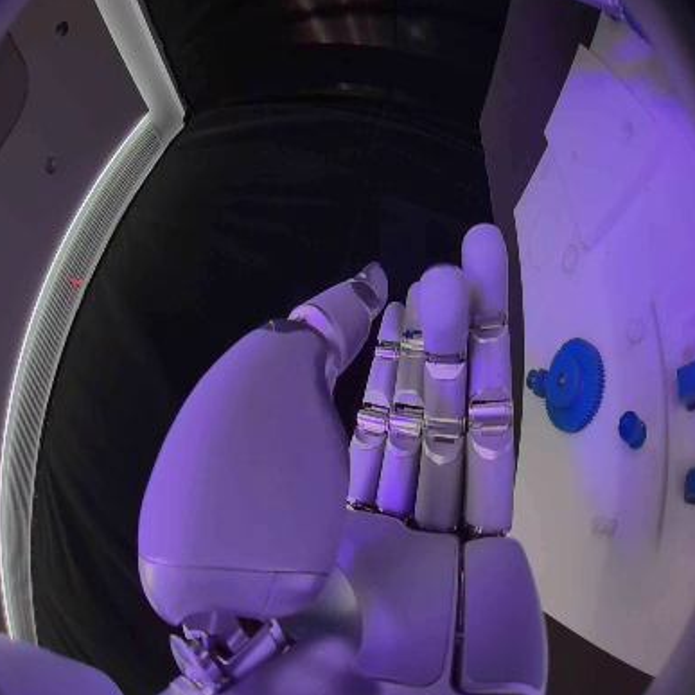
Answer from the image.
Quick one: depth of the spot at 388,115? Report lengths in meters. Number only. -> 0.929
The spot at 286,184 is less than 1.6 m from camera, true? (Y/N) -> Y.
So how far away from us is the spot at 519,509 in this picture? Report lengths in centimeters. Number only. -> 20.1
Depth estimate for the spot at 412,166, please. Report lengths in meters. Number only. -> 0.837
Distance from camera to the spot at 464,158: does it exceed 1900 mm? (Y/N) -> N.
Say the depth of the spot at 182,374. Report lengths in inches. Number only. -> 27.5
